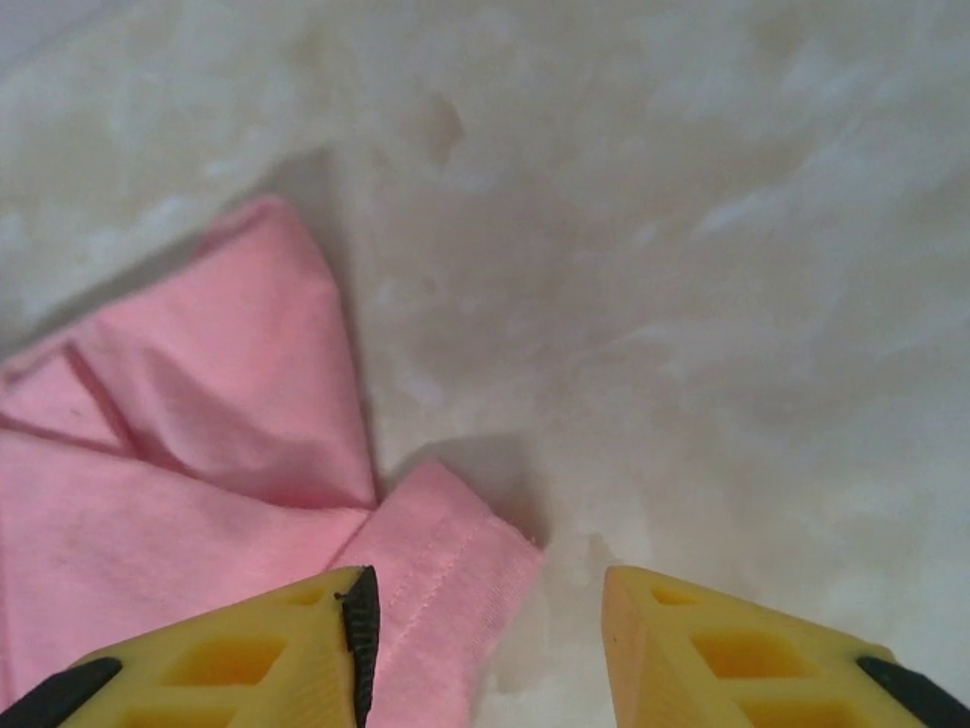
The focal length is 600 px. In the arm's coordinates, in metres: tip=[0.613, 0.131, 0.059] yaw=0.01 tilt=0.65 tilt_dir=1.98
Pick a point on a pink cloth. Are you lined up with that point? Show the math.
Pink cloth: at (187, 476)
Spot straight below the gripper: (539, 554)
Offset right in the image ≈ -0.084 m
Offset up in the image ≈ 0.017 m
Image right, in the arm's axes = (cos(yaw), sin(yaw)) = (cos(0.01), sin(0.01)) = (1.000, 0.010)
Image up, in the arm's axes = (-sin(yaw), cos(yaw)) = (-0.010, 1.000)
Move = offset right × image right + offset up × image up = -0.084 × (1.000, 0.010) + 0.017 × (-0.010, 1.000) = (-0.084, 0.016) m
Goal = tip + move = (0.613, 0.131) + (-0.084, 0.016) = (0.529, 0.147) m
Distance to move = √((-0.084)² + 0.016²) = 0.086 m
Lined up (within 0.02 m)? 0.086 ≥ 0.02, so no
